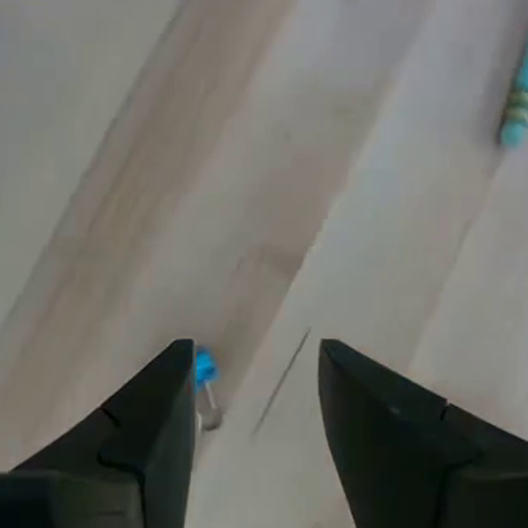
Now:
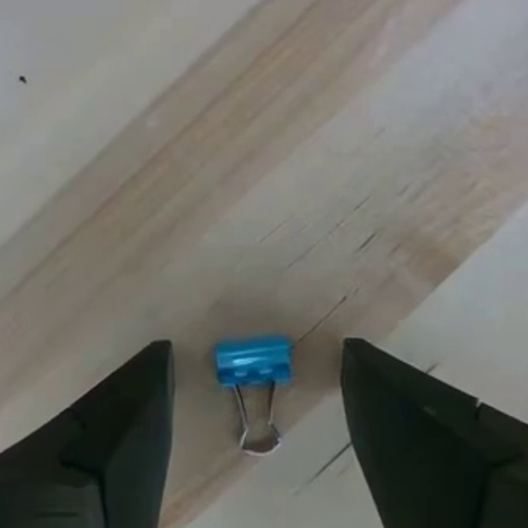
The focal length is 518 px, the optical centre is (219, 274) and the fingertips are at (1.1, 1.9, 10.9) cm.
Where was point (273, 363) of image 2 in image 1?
[208, 368]
